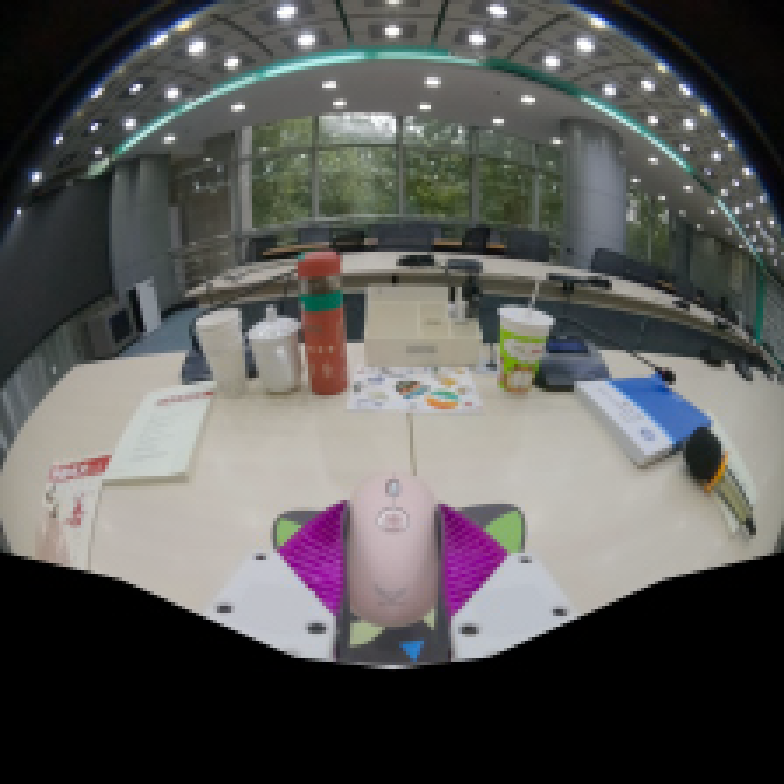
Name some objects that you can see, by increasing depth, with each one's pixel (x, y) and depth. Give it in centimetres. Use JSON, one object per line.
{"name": "white paper booklet", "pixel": [159, 439], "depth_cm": 36.2}
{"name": "white paper cup", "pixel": [523, 330], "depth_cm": 41.9}
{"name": "white paper cup", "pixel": [218, 334], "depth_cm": 42.1}
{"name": "red thermos bottle", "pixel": [323, 323], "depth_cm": 42.9}
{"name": "white lidded mug", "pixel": [274, 341], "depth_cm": 43.1}
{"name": "colorful sticker sheet", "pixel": [404, 390], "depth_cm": 50.1}
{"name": "beige box", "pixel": [404, 327], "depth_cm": 57.8}
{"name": "black microphone", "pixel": [568, 281], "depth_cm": 148.2}

